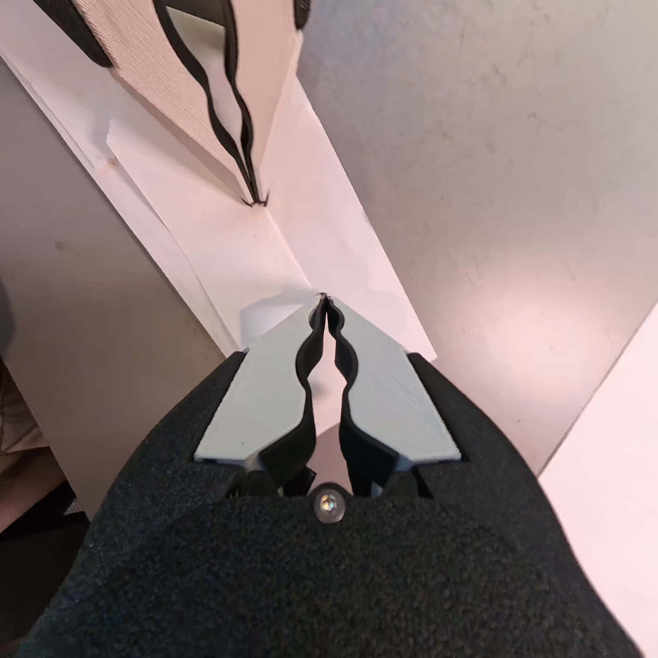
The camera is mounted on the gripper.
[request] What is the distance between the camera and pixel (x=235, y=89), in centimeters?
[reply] Somewhere near 9.4 centimeters.
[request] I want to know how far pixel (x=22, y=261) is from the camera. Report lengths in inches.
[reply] It's roughly 5.3 inches from the lens.
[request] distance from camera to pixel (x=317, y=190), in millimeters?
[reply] About 145 millimeters.
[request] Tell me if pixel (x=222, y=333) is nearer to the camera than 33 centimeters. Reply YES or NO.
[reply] YES
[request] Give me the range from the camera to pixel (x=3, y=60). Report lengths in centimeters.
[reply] That's 11.8 centimeters.
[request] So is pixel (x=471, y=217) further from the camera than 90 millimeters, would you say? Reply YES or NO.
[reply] YES
